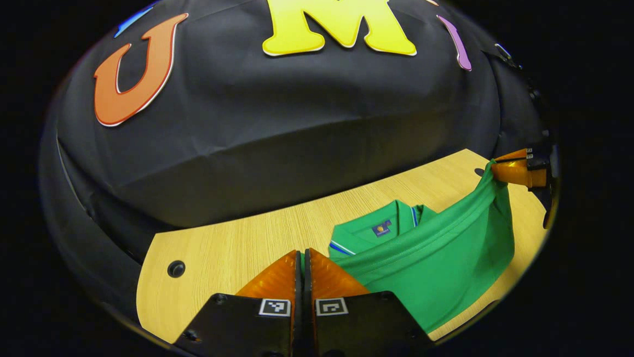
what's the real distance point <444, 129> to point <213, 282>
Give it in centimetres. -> 67.0 centimetres
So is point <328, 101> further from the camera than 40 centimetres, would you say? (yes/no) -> no
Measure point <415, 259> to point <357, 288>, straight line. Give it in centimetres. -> 15.6 centimetres
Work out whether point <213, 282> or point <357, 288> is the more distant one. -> point <213, 282>
